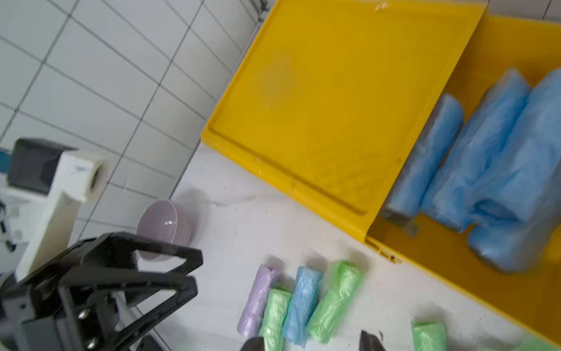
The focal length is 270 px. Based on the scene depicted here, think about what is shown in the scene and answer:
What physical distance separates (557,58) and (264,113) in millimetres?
241

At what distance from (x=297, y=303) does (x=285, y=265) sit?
72 mm

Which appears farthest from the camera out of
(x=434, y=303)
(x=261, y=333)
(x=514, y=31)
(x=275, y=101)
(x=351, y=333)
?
(x=261, y=333)

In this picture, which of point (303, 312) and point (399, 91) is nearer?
point (399, 91)

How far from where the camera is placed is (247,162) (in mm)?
262

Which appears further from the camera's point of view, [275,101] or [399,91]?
[275,101]

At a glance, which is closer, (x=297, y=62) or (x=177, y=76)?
(x=297, y=62)

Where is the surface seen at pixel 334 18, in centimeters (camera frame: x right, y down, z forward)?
(5.6, -14.5, 27.6)

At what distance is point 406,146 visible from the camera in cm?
18.9

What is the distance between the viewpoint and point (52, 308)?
0.19 meters

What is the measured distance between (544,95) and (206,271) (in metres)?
0.53

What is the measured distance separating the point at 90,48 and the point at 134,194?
28.4cm

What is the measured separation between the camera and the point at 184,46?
2.160ft

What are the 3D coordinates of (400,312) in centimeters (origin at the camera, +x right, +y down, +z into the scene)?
(16.4, 17.4, 33.7)

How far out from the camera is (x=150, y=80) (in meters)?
0.62

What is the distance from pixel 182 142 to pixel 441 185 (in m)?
0.65

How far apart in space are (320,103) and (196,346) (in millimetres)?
453

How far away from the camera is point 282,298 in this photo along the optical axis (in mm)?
401

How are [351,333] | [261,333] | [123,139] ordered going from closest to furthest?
[351,333] < [261,333] < [123,139]

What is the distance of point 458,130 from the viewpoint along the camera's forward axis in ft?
0.69

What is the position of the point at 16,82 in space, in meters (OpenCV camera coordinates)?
(-0.404, -0.130, 0.477)

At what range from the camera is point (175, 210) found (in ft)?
1.76

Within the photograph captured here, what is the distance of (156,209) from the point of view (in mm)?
575
